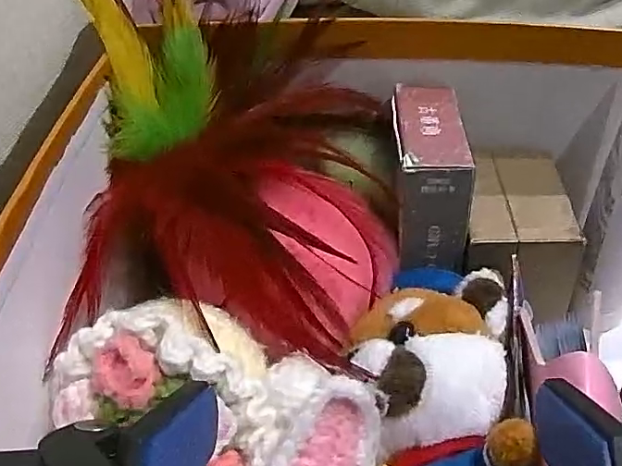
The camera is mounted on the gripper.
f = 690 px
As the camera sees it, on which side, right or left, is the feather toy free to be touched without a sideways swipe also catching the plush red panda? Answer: left
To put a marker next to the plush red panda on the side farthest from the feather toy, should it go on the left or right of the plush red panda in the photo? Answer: right
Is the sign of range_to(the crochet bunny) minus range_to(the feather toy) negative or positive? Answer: negative
